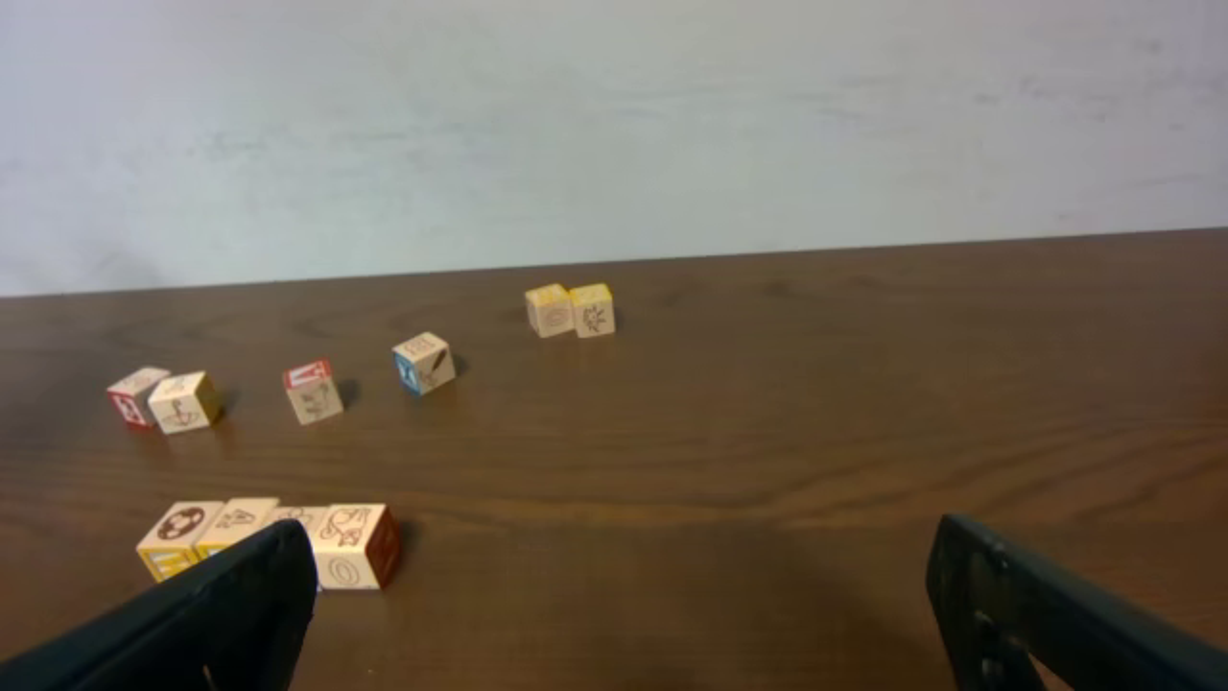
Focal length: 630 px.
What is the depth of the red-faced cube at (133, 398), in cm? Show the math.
Actual size: about 3.9 cm
Edges: (126, 423), (142, 369)
Apparent size = sqrt((142 - 126)^2 + (423 - 369)^2) = 56 px
Depth = focal length * actual size / apparent size = 630 * 3.9 / 56 = 43.9 cm
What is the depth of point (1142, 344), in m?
0.416
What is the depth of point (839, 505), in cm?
32.0
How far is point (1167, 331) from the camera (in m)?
0.427
